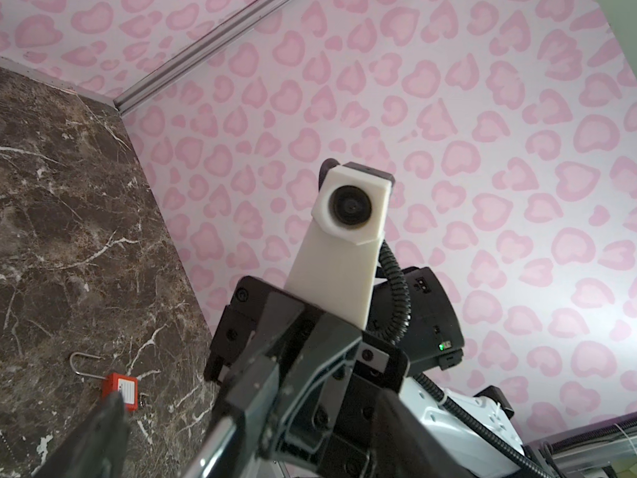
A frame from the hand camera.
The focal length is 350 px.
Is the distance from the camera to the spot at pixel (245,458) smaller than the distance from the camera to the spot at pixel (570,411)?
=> Yes
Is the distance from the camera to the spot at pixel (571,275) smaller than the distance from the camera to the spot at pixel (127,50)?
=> No
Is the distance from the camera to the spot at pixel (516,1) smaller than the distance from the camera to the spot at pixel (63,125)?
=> No
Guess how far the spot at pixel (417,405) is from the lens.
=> 365 mm
